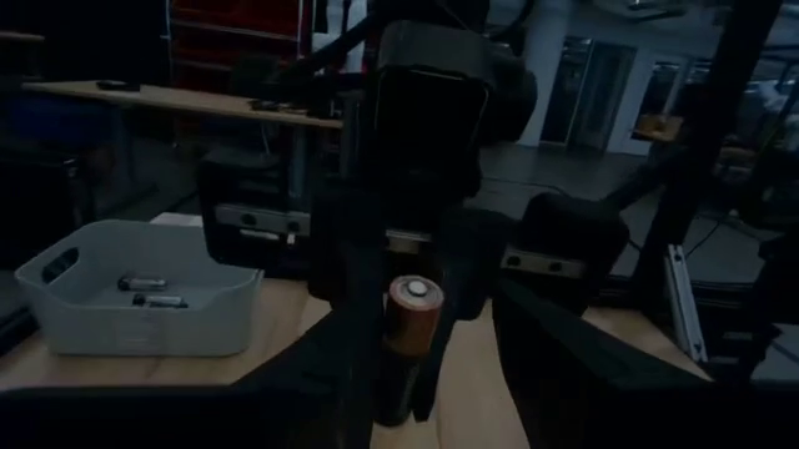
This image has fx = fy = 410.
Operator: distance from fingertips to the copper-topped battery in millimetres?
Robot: About 15 mm.
